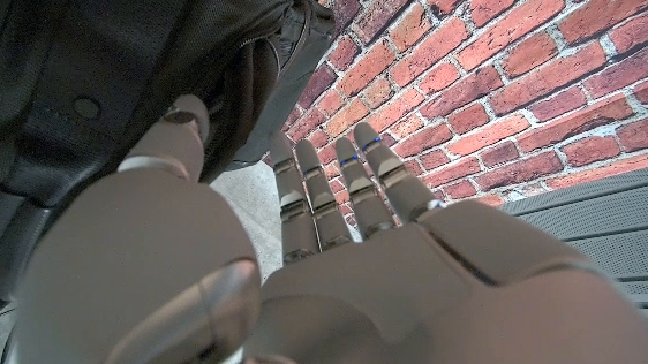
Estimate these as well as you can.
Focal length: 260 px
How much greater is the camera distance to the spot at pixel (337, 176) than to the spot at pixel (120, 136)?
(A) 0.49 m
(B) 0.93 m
(B) 0.93 m
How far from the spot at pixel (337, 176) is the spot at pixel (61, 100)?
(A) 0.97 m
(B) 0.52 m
(A) 0.97 m
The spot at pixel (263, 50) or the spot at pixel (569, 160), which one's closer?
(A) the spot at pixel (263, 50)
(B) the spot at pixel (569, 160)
(A) the spot at pixel (263, 50)
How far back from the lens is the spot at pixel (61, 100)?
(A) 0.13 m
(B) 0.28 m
(A) 0.13 m
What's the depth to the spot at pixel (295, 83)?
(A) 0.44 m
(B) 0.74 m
(A) 0.44 m
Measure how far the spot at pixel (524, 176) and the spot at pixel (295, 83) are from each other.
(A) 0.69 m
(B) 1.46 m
(A) 0.69 m
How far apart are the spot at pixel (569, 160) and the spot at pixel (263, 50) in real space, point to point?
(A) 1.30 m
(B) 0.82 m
(B) 0.82 m
